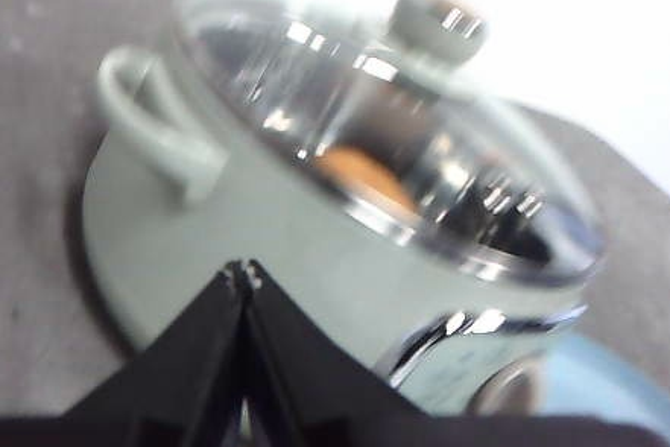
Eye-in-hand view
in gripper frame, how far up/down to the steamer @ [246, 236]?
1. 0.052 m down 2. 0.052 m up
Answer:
1
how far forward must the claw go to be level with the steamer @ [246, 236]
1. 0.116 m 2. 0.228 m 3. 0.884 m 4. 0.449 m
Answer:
1
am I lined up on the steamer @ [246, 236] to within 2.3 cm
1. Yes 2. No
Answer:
2
